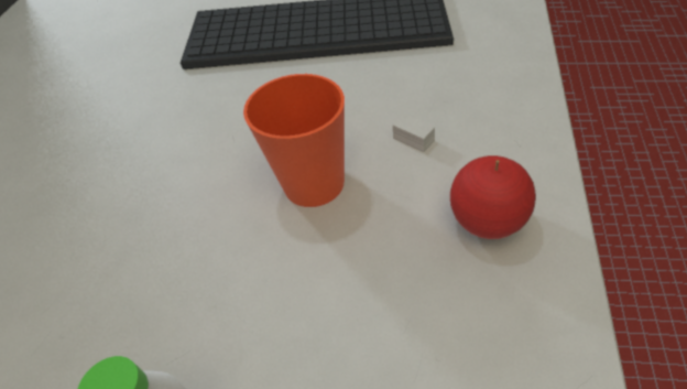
d_depth(the keyboard at pixel 317,29, the block at pixel 413,132):
0.17 meters
depth reading for the surface at 423,147:
0.54 meters
estimated depth of the cup at pixel 305,154:
0.44 meters
d(the surface at 423,147, the keyboard at pixel 317,29):
0.27 meters
